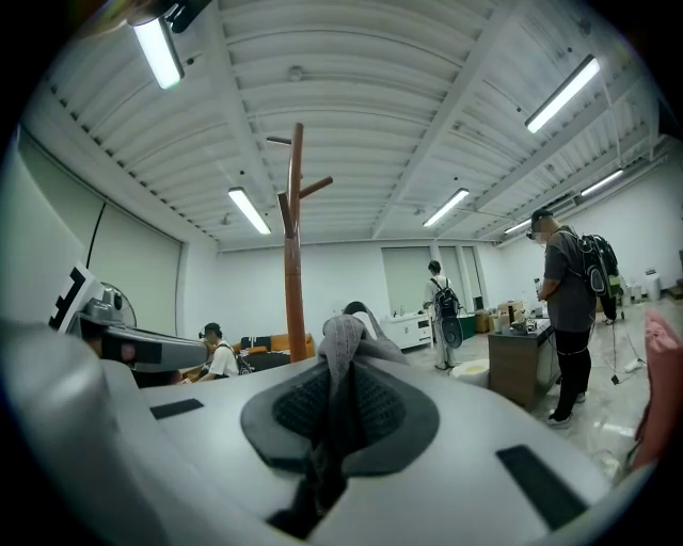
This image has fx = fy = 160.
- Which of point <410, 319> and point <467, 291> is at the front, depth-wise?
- Point <410, 319>
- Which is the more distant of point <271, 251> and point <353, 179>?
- Point <271, 251>
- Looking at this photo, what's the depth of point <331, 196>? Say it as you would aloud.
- Three hundred twenty-eight centimetres
